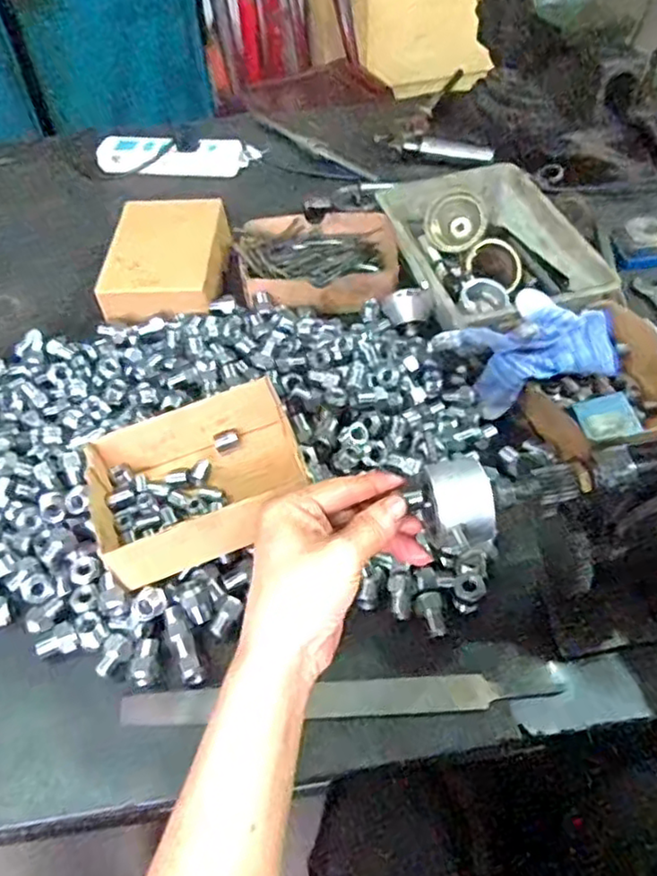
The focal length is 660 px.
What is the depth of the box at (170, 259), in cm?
73.8
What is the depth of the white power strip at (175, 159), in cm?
93.0
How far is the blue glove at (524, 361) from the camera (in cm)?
60.3
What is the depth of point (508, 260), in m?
0.691
